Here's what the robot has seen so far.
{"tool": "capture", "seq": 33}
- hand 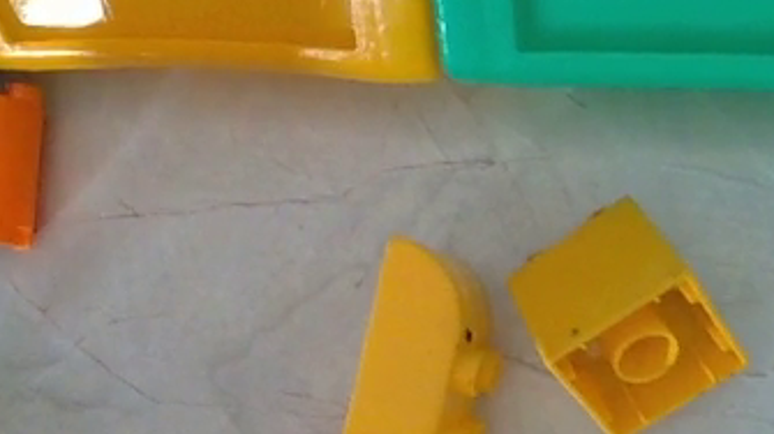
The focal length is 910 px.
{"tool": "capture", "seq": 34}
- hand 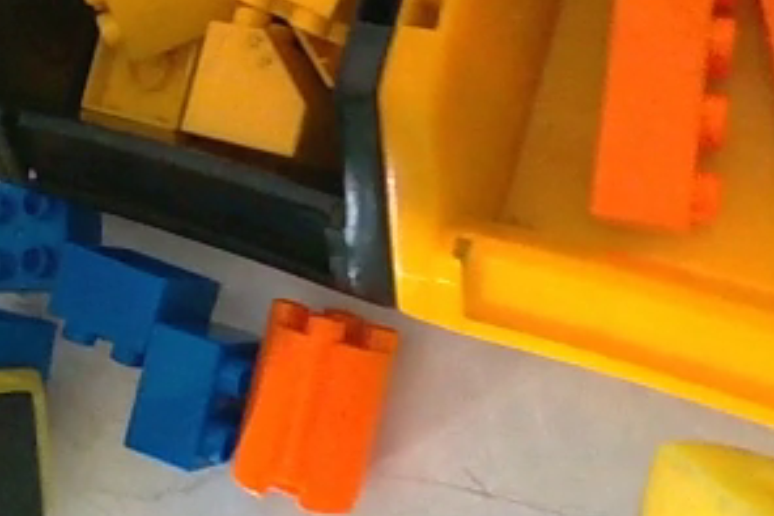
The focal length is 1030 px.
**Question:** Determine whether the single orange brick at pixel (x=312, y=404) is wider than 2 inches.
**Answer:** No

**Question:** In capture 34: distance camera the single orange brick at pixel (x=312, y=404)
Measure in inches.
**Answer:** About 9.3 inches

